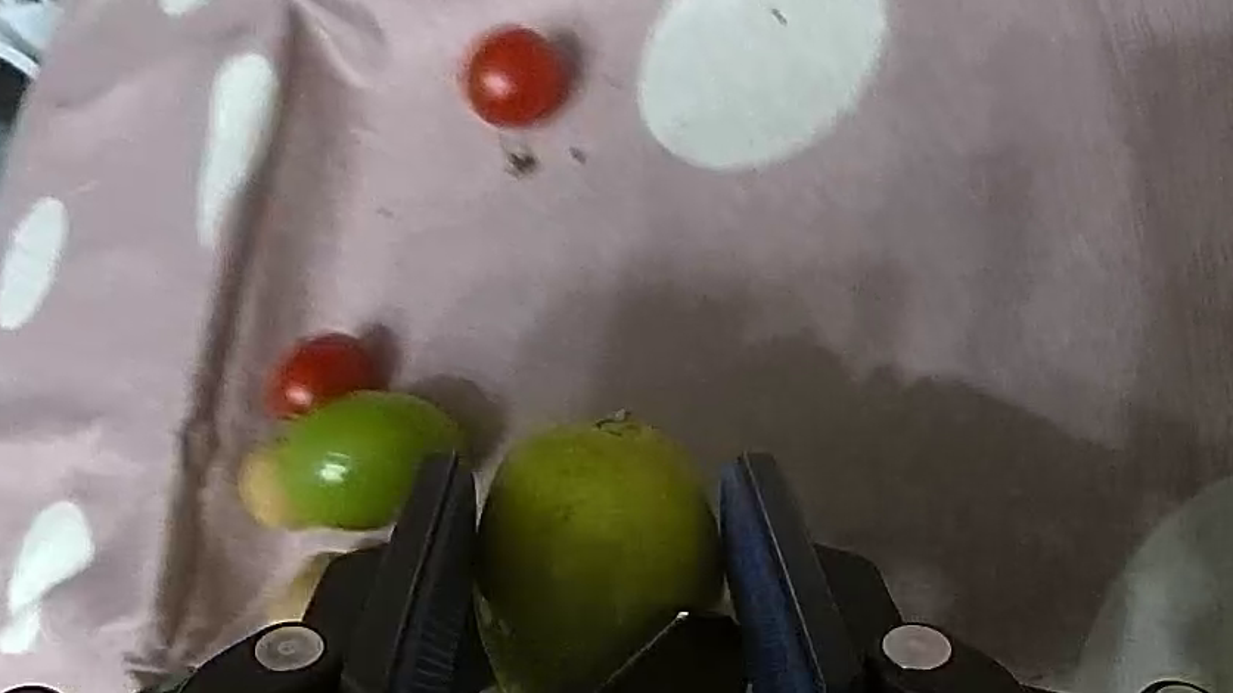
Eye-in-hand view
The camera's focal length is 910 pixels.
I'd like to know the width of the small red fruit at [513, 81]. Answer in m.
About 0.029 meters
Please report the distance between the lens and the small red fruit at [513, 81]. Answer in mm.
About 235 millimeters
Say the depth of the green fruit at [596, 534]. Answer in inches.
About 4.0 inches
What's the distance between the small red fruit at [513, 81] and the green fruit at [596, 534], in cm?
About 15.5 centimeters
